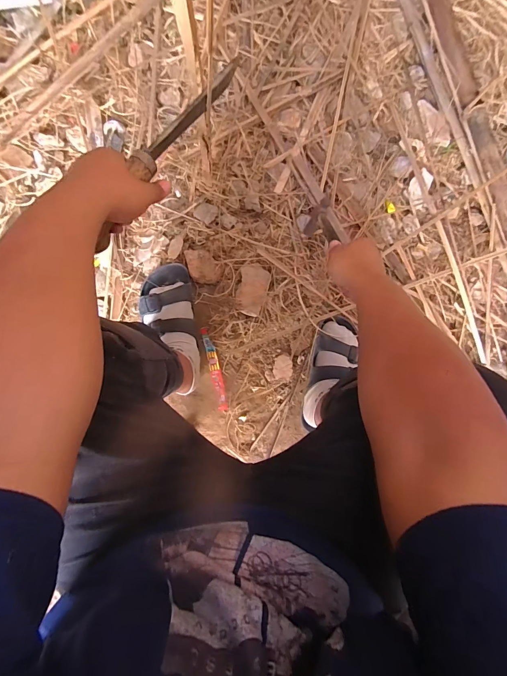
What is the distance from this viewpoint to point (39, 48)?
0.61 m

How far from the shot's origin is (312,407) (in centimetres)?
66.3

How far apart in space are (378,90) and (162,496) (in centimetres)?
84.0

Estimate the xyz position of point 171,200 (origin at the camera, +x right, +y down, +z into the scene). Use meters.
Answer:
(-0.169, -0.284, 0.678)

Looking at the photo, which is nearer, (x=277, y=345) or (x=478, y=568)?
(x=478, y=568)

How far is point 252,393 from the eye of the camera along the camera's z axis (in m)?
0.73

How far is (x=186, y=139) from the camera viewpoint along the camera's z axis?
0.66m

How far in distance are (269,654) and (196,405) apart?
0.53 meters

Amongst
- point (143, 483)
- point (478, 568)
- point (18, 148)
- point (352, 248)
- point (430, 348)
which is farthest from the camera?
point (18, 148)

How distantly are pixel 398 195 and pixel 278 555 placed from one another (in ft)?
2.38

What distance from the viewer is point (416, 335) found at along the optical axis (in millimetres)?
288

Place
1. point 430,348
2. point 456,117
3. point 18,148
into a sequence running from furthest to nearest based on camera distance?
point 456,117 → point 18,148 → point 430,348

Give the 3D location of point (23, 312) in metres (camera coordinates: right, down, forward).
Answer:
(-0.153, -0.017, 0.219)

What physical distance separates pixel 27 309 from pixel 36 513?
13.1cm

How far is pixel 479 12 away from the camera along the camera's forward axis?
2.167 ft

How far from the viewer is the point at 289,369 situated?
2.369 ft

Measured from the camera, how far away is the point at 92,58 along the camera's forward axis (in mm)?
609

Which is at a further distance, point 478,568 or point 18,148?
point 18,148

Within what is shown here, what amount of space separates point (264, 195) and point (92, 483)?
1.988 ft

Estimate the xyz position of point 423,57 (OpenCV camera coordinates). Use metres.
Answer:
(0.353, -0.582, 0.669)

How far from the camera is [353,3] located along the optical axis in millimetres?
654

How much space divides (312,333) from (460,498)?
21.03 inches

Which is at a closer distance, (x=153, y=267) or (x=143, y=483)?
(x=143, y=483)
